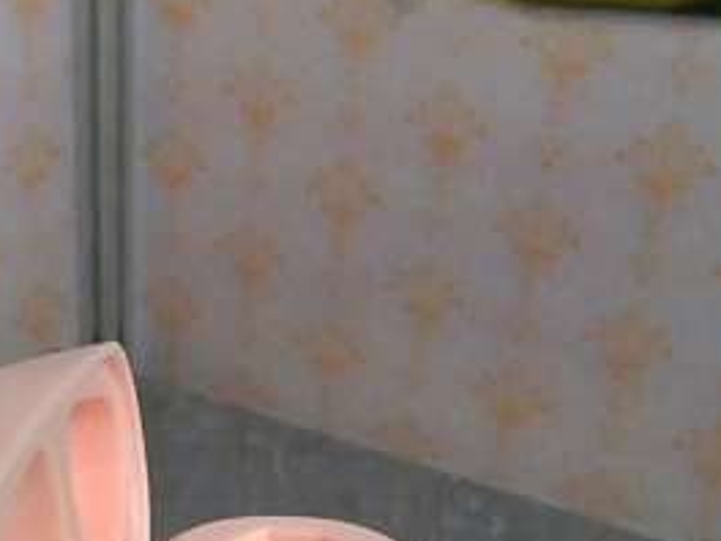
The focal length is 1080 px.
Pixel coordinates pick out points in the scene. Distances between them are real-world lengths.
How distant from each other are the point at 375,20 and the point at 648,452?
343 mm

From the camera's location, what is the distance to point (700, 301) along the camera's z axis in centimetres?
69.7

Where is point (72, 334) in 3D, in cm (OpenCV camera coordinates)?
(-23.7, 5.3, 86.5)

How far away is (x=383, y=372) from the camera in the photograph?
31.79 inches

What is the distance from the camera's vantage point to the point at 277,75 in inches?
30.15

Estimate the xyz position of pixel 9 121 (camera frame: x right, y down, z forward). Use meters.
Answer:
(-0.249, -0.106, 0.745)

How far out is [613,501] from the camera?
0.76 m

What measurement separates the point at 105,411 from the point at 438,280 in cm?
68.8

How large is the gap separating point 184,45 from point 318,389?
11.02 inches

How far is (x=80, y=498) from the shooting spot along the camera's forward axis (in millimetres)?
78

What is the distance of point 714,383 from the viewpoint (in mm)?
710

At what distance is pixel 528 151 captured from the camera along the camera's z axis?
0.71 metres

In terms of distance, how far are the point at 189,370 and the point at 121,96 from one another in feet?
0.76

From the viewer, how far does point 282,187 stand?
79.2 cm

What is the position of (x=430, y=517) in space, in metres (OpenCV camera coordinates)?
(0.043, 0.157, 0.684)

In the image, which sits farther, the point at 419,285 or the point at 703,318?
the point at 419,285

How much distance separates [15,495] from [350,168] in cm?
70.9

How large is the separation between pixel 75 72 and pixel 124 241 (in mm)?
138

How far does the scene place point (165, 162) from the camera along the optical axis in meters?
0.83
